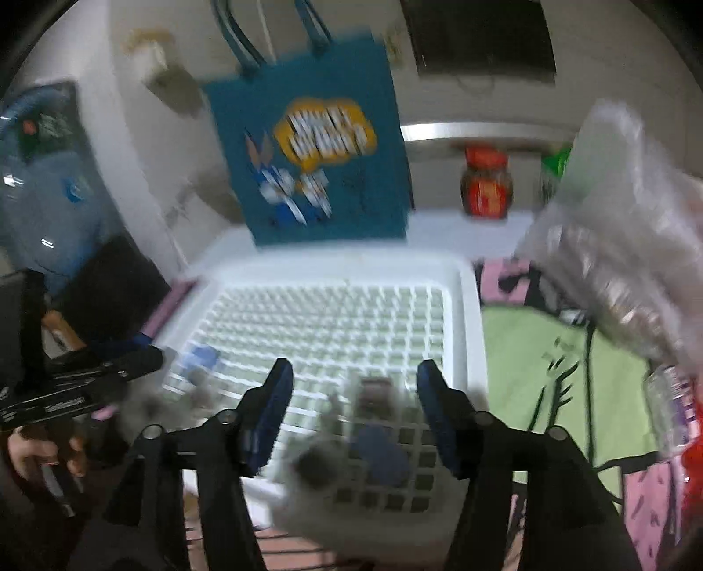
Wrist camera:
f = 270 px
How far apart, point to point, are the surface at (148, 176) and the surface at (323, 395)?
=> 19.1 in
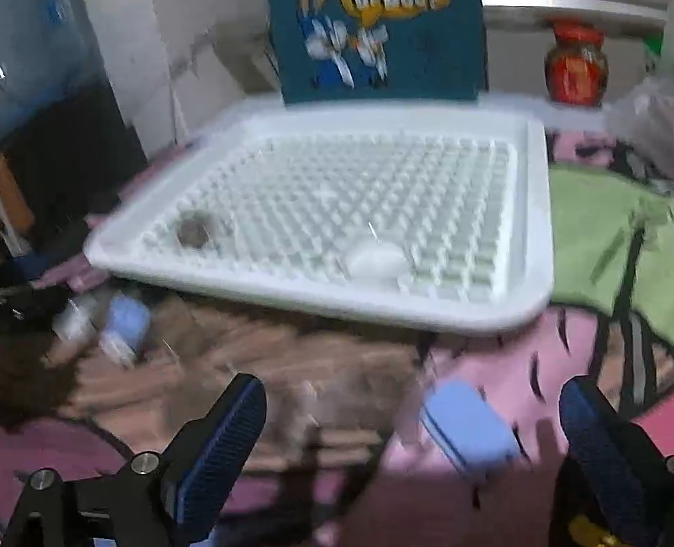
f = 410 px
How far apart, point to point, are the surface at (339, 265) and the surface at (231, 462)?
=> 6.1 in
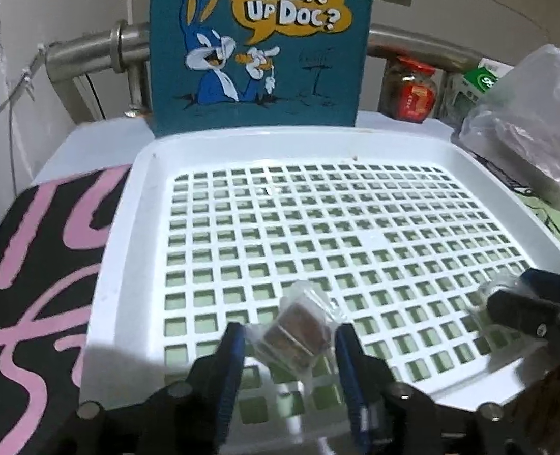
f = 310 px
How far apart, point to point, are the surface at (516, 316) and the surface at (316, 393)?
=> 4.4 in
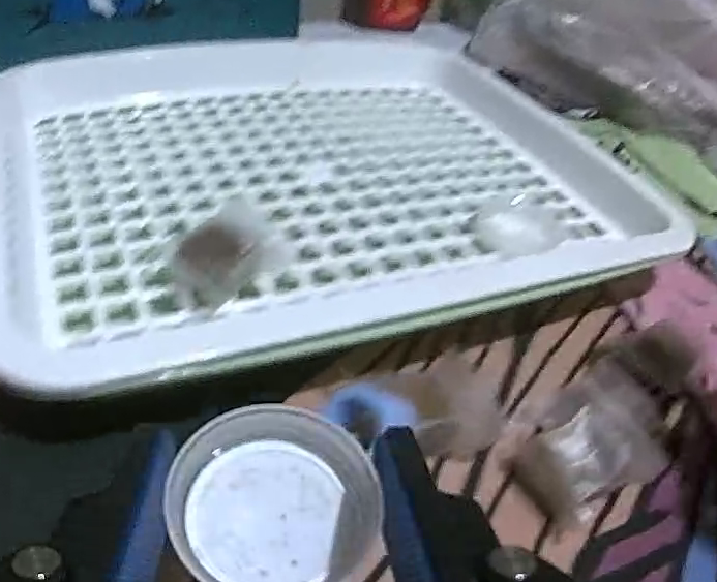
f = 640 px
How far apart, point to point, are the surface at (477, 562) and the surface at (693, 291)?
=> 11.0 in
